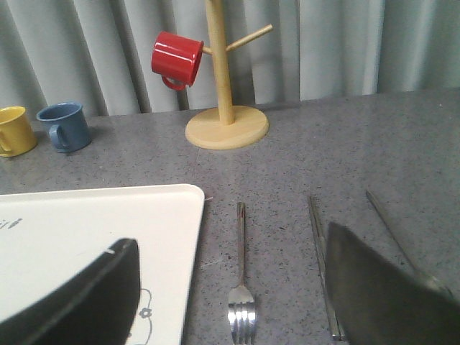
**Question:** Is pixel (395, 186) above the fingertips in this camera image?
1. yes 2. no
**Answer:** 1. yes

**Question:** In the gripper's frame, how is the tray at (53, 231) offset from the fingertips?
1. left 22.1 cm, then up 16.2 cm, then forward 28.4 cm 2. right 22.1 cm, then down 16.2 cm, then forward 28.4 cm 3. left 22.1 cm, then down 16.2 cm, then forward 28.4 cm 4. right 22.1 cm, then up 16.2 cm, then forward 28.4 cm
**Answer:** 3. left 22.1 cm, then down 16.2 cm, then forward 28.4 cm

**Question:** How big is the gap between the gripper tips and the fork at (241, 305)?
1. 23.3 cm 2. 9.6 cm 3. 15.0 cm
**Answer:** 1. 23.3 cm

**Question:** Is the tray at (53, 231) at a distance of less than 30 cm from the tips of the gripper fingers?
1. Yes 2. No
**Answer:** 2. No

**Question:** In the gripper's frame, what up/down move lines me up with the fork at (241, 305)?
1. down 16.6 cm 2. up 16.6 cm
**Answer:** 1. down 16.6 cm

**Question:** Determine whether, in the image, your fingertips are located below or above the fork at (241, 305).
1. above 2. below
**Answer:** 1. above

